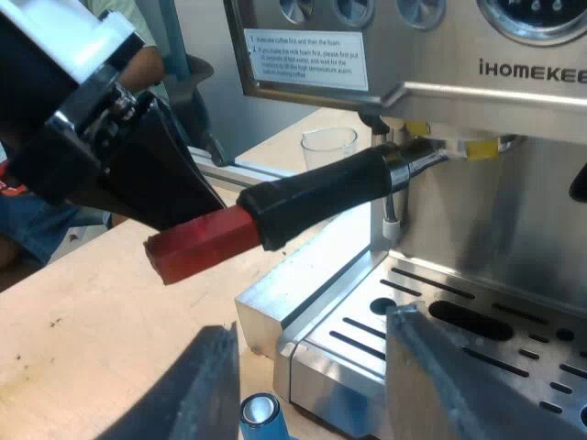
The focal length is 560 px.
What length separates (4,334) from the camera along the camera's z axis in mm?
528

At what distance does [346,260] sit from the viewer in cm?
45.6

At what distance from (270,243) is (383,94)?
88mm

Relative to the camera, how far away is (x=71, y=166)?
178 mm

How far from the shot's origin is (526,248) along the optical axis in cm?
36.9

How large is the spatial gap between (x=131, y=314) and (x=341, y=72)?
0.356 m

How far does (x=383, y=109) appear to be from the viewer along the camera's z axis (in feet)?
0.813

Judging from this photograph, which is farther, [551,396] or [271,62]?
[551,396]

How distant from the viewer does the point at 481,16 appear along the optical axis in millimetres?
201

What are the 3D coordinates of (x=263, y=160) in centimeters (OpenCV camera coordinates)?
(-5.2, -9.4, 76.0)

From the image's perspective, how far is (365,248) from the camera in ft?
1.534

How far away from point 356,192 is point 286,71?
7.2 centimetres

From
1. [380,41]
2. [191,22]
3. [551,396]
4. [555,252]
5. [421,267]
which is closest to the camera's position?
[380,41]

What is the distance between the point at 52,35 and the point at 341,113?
680 millimetres

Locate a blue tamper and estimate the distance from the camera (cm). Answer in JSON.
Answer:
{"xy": [260, 412], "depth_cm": 31.9}

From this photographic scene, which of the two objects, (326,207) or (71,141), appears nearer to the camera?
(71,141)

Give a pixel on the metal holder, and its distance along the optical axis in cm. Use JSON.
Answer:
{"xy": [417, 158], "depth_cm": 31.0}

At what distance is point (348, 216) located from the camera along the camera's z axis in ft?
1.679

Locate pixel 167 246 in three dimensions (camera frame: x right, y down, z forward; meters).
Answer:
(-0.060, 0.007, 0.249)

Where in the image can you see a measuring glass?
[328,147]
